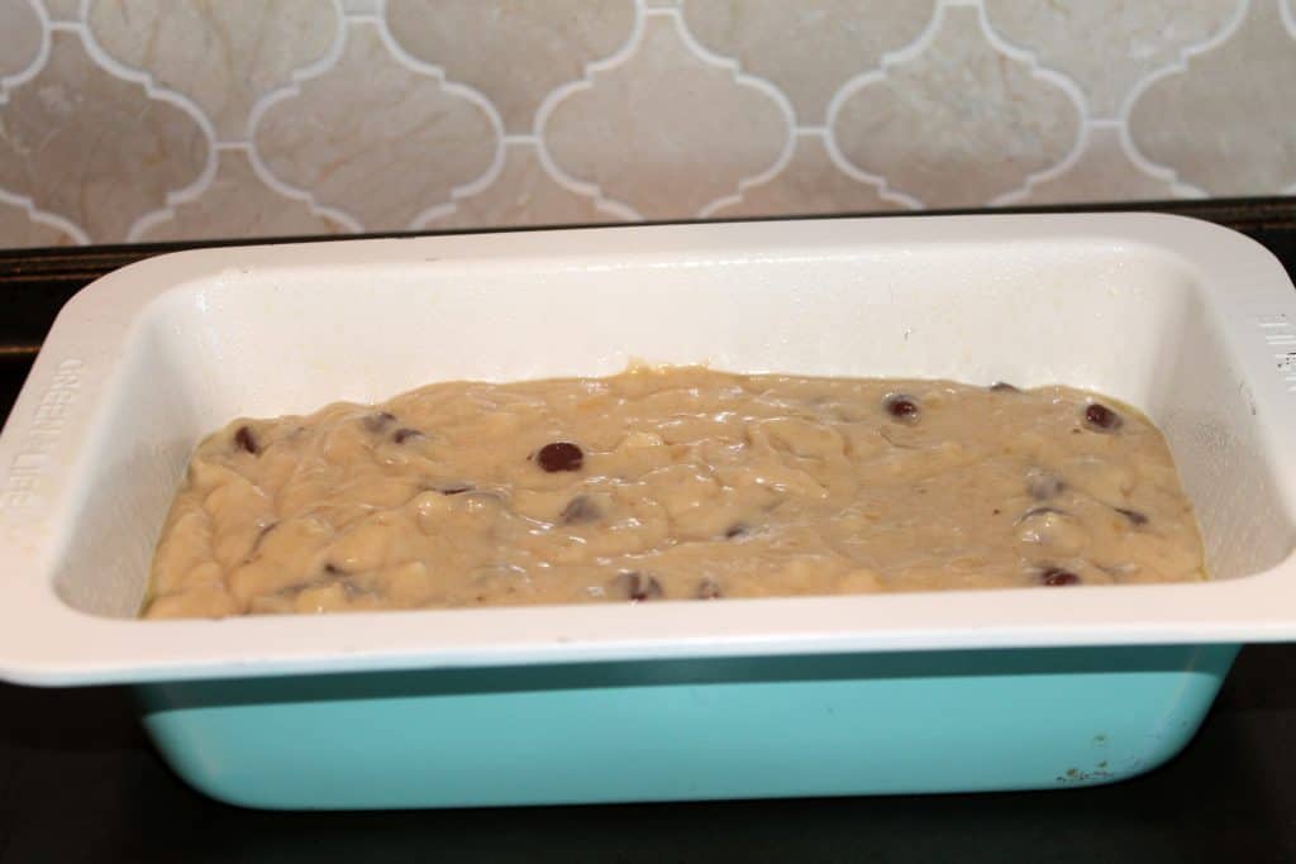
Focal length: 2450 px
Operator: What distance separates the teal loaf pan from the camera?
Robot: 480 millimetres.
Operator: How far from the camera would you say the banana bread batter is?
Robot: 538 millimetres.
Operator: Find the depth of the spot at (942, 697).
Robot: 475 millimetres.
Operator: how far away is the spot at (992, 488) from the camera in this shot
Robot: 539 millimetres.
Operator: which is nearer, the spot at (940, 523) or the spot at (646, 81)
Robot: The spot at (940, 523).
